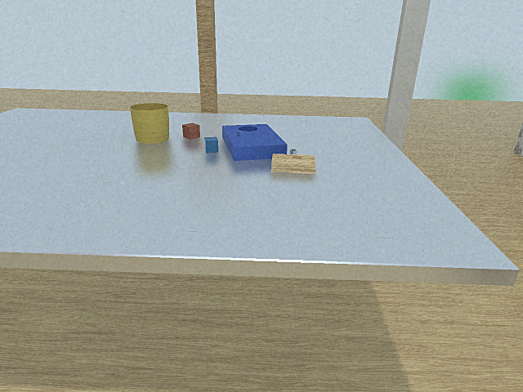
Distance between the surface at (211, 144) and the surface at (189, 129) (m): 0.131
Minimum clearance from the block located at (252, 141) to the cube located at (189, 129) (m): 0.060
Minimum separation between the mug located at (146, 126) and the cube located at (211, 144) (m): 0.125
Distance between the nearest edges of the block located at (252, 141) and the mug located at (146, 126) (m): 0.140
